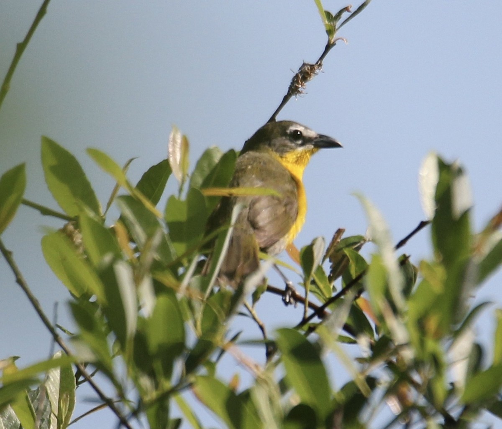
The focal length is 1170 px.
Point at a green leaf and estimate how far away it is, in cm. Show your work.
Position in the image: (385, 252)
Edge pixels: (363, 197), (403, 311)
Size in the image = sqrt((403 - 363)^2 + (311 - 197)^2) = 121 px
Physical size ≈ 7.7 cm
Distance from the camera = focal length * physical size / size in the image = 1170 * 7.7 / 121 = 74.5 cm
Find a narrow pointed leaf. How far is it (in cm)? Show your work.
Position in the image: (305, 370)
Edge pixels: (284, 328), (326, 415)
Size in the image = sqrt((326 - 284)^2 + (415 - 328)^2) = 97 px
Physical size ≈ 6.0 cm
Distance from the camera = focal length * physical size / size in the image = 1170 * 6.0 / 97 = 72.4 cm
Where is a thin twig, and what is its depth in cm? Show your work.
Position in the image: (356, 280)
Edge pixels: (296, 328), (429, 220)
Size in the image = sqrt((429 - 296)^2 + (328 - 220)^2) = 171 px
Physical size ≈ 12.5 cm
Distance from the camera = focal length * physical size / size in the image = 1170 * 12.5 / 171 = 85.5 cm
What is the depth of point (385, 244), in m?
0.74
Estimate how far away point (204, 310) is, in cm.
79.6
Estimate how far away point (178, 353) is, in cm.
74.1
